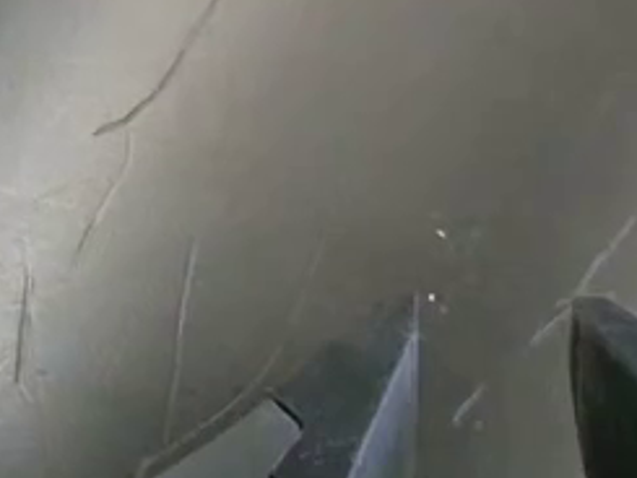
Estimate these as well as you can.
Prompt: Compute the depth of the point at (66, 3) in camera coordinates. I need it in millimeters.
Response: 169 mm

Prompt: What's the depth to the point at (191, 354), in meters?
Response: 0.162 m

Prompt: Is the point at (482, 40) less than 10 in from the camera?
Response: yes

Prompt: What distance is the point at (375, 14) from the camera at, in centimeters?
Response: 18.1 cm

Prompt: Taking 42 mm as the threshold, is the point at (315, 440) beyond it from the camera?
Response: yes

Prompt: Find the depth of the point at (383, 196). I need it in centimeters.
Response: 17.5 cm

